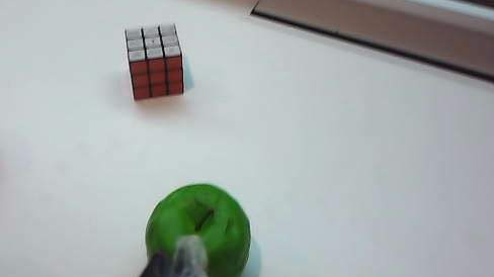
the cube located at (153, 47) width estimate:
5.7 cm
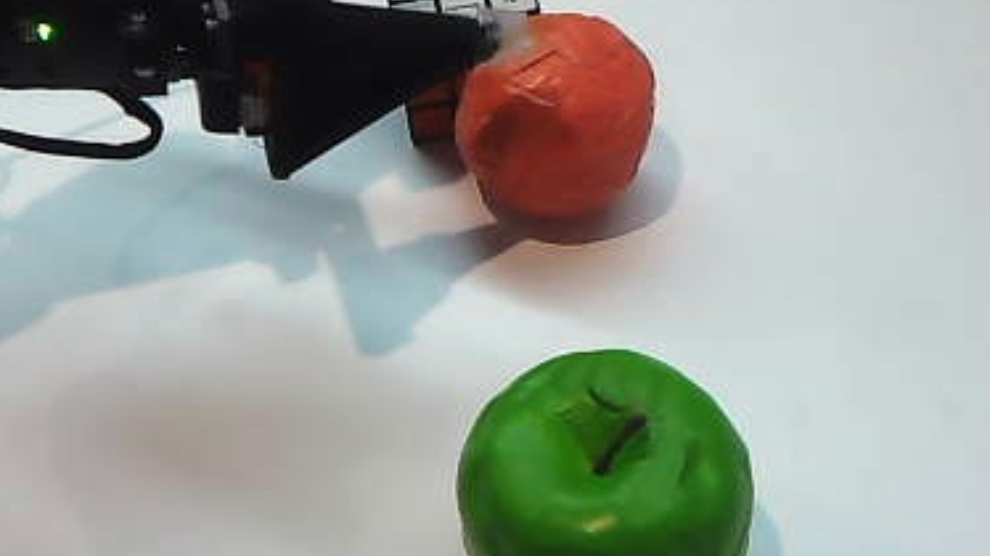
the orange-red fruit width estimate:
7.1 cm
